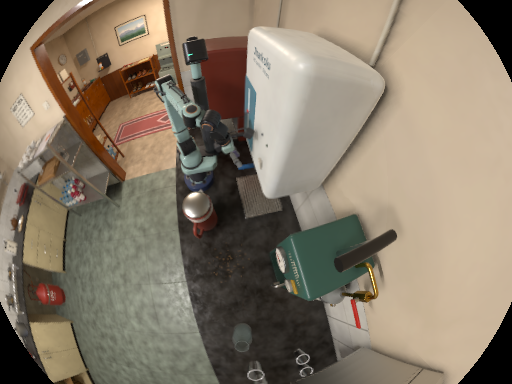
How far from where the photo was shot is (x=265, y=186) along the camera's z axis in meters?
0.510

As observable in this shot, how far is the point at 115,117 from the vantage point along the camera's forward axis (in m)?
2.482

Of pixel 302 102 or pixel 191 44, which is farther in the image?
pixel 191 44

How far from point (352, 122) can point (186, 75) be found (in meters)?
1.300

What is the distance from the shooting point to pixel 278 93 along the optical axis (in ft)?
0.848

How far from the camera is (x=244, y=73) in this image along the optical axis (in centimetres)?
65.6

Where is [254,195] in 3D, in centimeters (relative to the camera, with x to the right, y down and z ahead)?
(-0.8, 1.9, 90.9)

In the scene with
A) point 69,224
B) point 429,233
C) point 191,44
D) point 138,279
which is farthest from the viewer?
point 69,224

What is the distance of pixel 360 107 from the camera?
0.830 feet

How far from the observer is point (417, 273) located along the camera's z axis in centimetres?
21.1

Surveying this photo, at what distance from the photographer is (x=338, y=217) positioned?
0.516m

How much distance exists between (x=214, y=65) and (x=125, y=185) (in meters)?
2.061

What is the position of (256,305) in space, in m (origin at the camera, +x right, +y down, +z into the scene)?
(0.002, 0.527, 0.656)

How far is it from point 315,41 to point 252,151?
0.415 metres

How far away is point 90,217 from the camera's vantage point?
5.032ft

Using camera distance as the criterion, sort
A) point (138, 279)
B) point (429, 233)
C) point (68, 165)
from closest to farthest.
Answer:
1. point (429, 233)
2. point (68, 165)
3. point (138, 279)

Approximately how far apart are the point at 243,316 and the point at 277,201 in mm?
611

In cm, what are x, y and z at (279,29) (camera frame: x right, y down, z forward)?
(6.0, -41.8, 28.4)

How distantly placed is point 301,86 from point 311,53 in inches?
2.29

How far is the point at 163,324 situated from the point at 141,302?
0.331m

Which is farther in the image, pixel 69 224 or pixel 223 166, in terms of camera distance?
pixel 69 224

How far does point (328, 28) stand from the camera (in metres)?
0.283
